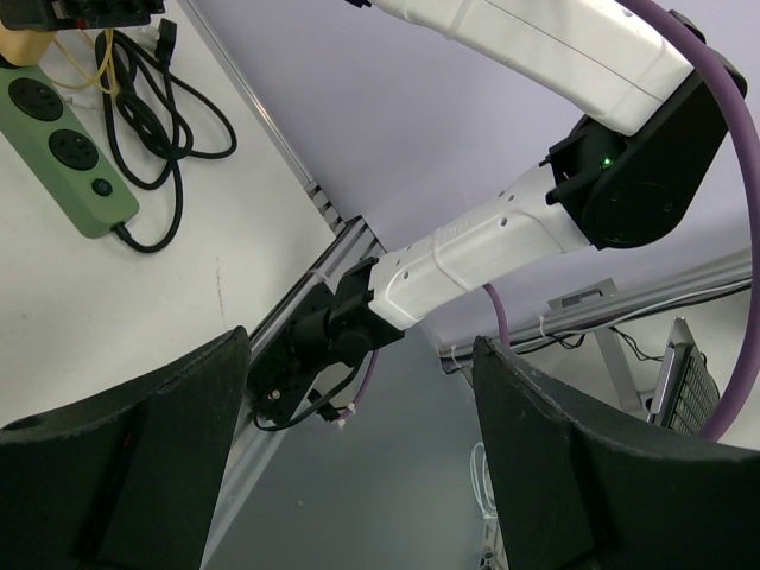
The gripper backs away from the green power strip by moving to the right.
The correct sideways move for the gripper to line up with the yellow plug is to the left.
